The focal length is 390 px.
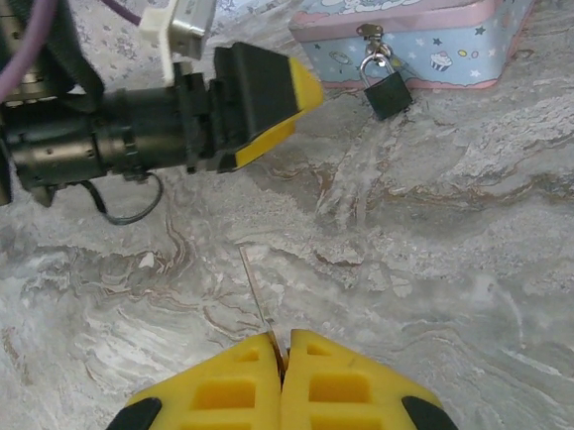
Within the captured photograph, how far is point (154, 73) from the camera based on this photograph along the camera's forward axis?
0.659m

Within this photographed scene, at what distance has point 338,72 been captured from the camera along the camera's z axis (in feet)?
1.209

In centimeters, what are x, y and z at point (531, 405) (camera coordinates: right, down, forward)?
(11.6, 9.0, 18.6)

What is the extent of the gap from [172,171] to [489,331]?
367 mm

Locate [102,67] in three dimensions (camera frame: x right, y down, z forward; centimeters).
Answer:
(-37.2, -29.7, 76.0)

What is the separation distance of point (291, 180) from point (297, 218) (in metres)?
0.044

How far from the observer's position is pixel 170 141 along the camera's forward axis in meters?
0.241

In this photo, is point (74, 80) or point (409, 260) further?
point (409, 260)

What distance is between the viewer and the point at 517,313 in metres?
0.209

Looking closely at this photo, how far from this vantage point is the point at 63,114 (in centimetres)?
21.8

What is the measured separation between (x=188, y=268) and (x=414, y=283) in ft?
0.663

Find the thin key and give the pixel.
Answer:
(256,292)

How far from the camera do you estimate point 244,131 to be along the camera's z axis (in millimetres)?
237

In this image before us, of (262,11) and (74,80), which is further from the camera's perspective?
(262,11)

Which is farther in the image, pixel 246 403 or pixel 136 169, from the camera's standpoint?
pixel 136 169

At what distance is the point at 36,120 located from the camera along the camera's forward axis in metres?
0.215

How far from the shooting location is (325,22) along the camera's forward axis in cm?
32.3

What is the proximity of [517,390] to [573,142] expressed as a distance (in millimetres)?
156
